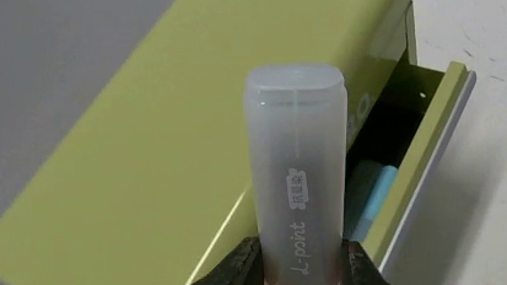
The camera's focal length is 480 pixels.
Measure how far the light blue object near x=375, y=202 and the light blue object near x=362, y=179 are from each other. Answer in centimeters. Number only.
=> 2.2
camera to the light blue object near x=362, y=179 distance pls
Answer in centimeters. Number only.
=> 35.0
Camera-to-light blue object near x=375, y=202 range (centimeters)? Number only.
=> 33.6
